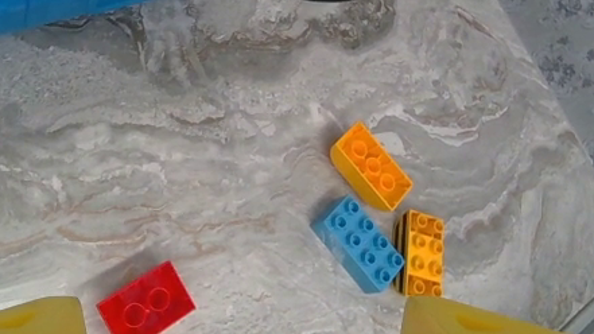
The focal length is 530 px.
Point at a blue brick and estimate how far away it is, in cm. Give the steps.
Position in the image: (346, 230)
Endpoints: (330, 210), (390, 282)
Size in pixels = √((390 − 330)² + (282 − 210)²) = 94 px
Physical size ≈ 6.4 cm
Distance from the camera = focal length × physical size ÷ size in pixels = 530 × 6.4 ÷ 94 = 36.1 cm
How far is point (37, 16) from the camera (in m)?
0.306
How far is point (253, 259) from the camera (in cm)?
35.1
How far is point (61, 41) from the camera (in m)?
0.348
